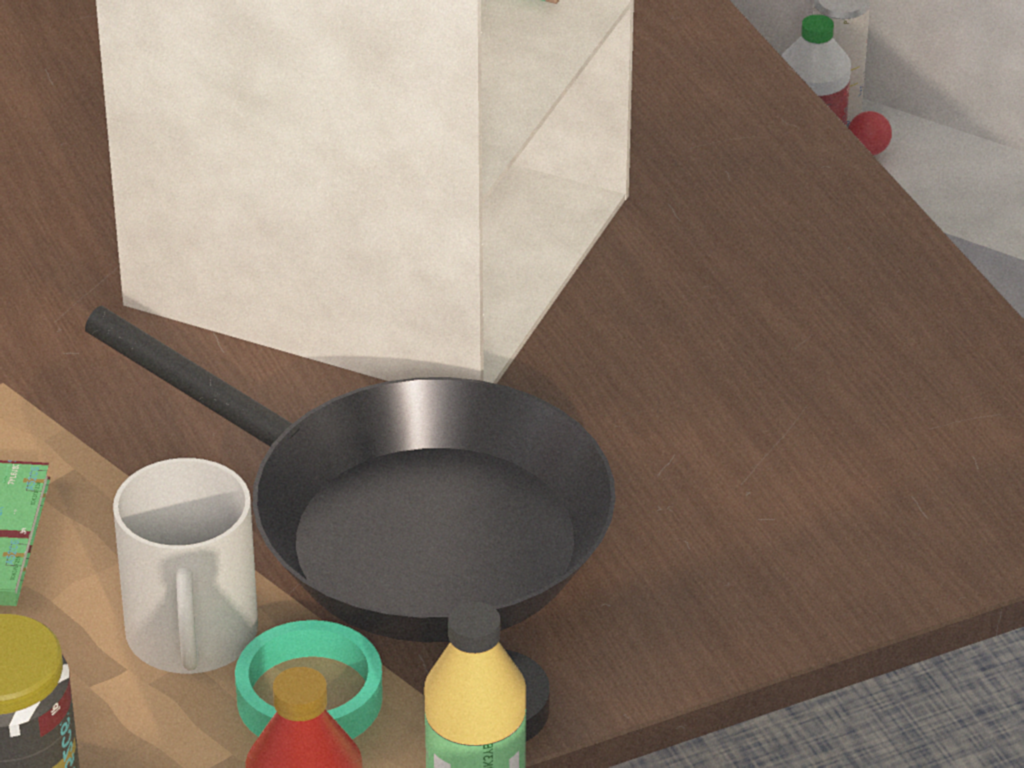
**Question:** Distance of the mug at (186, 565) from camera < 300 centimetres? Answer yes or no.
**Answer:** yes

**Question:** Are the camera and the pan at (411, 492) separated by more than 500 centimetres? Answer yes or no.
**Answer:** no

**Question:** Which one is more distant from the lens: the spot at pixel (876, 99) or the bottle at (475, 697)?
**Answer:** the spot at pixel (876, 99)

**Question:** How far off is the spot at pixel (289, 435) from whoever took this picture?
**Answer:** 240 centimetres

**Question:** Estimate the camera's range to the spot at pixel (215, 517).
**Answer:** 231 centimetres

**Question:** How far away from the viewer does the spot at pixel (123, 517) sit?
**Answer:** 227 centimetres

